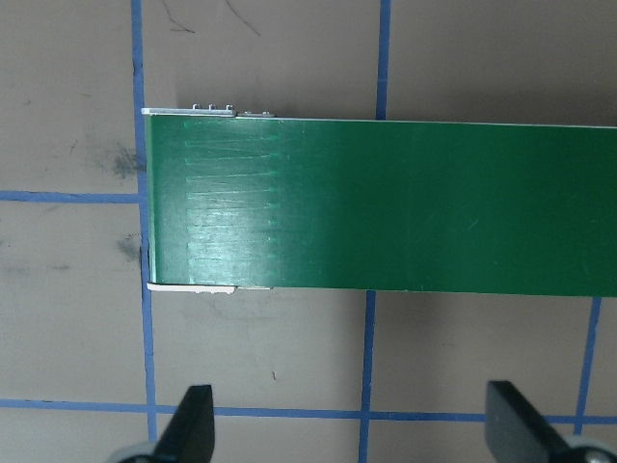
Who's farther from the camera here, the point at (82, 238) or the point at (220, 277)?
The point at (82, 238).

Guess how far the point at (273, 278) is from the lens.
16in.

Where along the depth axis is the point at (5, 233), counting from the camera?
19in.

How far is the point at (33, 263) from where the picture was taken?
19in.

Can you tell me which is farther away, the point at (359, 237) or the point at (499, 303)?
The point at (499, 303).

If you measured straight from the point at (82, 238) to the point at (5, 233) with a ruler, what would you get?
3in.

